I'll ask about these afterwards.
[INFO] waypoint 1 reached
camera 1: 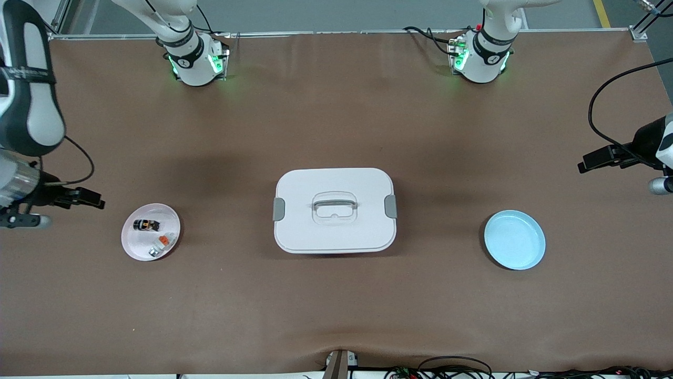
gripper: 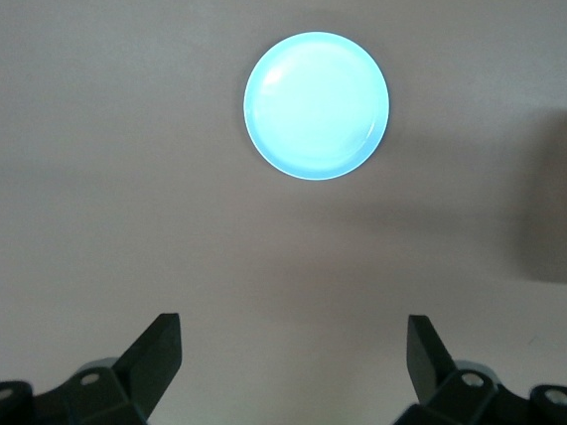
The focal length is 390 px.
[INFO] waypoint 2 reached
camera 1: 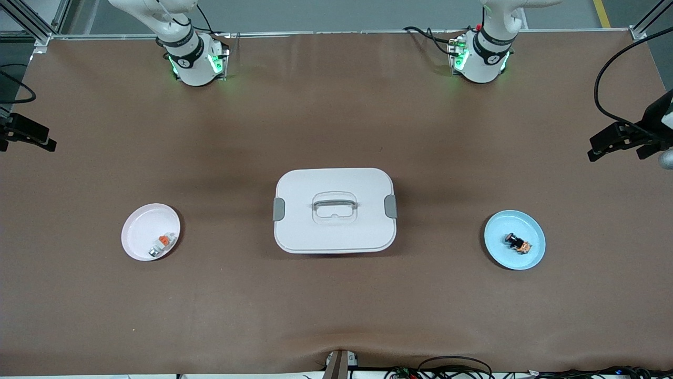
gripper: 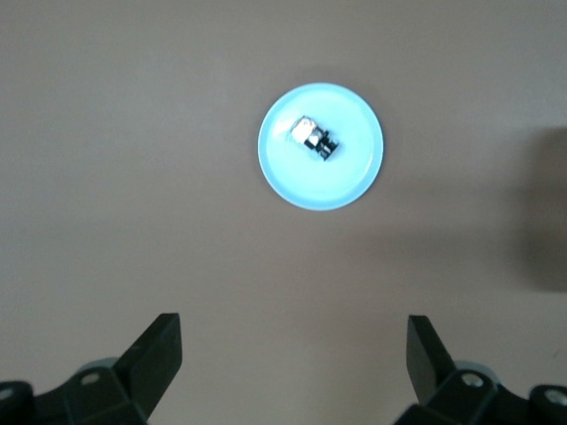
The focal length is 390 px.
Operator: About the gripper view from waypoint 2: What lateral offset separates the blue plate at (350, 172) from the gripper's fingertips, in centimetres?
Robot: 5.8 to the right
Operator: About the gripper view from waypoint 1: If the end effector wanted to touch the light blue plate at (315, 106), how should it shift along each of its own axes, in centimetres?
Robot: 0.6 to the right; 14.2 up; 35.2 forward
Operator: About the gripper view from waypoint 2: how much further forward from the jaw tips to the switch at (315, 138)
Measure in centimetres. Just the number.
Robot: 41.5
